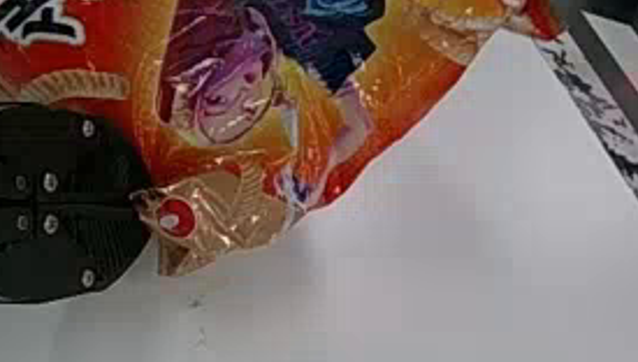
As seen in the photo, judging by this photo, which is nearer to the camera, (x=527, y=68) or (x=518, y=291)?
(x=518, y=291)

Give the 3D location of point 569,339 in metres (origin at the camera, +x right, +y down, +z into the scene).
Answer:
(0.146, 0.093, 0.292)

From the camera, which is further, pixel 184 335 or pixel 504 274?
pixel 504 274

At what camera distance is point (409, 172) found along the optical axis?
1.031ft

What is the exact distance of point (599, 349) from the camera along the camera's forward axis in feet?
0.980

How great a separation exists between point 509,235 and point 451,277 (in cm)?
6.3

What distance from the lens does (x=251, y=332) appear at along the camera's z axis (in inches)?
8.62

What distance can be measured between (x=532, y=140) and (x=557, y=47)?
2468 mm

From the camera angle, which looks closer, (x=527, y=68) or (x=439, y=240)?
(x=439, y=240)

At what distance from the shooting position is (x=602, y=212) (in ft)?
1.253

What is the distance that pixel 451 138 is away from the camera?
34.9cm

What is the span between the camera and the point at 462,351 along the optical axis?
10.01 inches

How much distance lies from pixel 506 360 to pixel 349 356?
92 millimetres

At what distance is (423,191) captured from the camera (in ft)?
1.013

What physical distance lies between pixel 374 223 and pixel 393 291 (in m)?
0.040

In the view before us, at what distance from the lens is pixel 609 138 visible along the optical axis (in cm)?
226.8

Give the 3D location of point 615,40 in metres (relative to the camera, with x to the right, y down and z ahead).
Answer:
(1.748, -0.826, 3.022)
